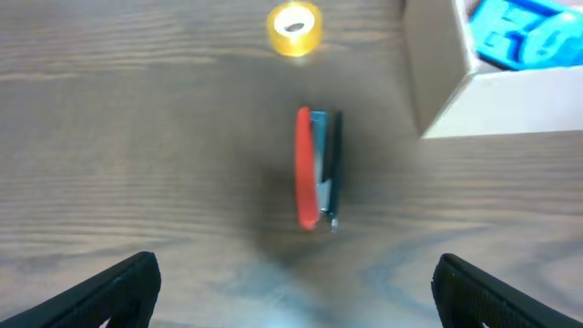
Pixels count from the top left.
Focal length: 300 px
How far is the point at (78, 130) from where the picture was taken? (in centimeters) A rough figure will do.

30 cm

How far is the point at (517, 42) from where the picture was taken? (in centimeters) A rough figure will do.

25 cm

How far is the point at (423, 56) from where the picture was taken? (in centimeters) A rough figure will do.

24 cm

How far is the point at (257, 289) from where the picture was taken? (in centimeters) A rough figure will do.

23 cm

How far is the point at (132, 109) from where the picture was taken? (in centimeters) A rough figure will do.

30 cm

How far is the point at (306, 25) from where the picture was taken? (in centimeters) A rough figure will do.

29 cm

